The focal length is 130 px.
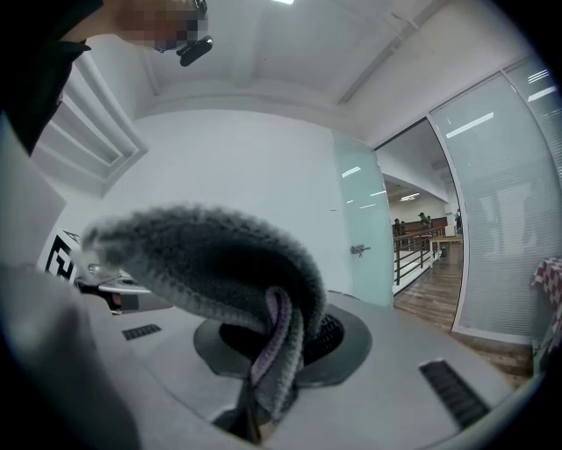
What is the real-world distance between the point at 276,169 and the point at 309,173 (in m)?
0.342

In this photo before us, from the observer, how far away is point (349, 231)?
1.326 metres

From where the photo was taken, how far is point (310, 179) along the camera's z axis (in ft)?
4.118

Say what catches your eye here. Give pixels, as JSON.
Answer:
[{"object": "cloth", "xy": [212, 264]}]

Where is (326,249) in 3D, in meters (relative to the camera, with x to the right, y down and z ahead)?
(0.399, 0.247, 1.219)

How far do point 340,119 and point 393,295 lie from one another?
313.1cm

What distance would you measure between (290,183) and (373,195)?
1103mm

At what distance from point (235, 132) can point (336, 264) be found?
5.268 feet

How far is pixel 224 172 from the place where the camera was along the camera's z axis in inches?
39.32

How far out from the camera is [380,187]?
1.522m

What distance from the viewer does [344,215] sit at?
1.330 meters

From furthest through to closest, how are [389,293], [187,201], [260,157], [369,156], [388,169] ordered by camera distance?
[388,169]
[369,156]
[389,293]
[260,157]
[187,201]

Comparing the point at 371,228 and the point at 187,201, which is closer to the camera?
the point at 187,201

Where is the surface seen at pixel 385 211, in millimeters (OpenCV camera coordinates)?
(1318, -155, 1490)

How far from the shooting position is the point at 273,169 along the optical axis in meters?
1.144

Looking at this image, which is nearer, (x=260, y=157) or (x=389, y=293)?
(x=260, y=157)

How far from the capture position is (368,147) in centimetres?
159.0

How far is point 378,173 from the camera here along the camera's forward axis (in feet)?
5.083
